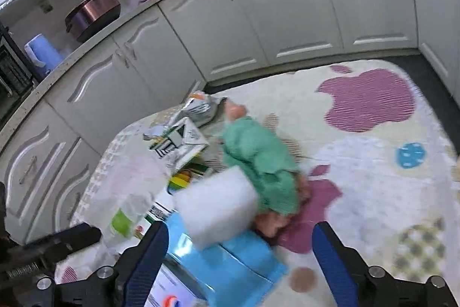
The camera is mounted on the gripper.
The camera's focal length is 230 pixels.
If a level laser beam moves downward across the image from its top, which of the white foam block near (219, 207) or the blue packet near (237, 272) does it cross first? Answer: the white foam block
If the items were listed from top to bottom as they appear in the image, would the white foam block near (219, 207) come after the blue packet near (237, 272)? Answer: no
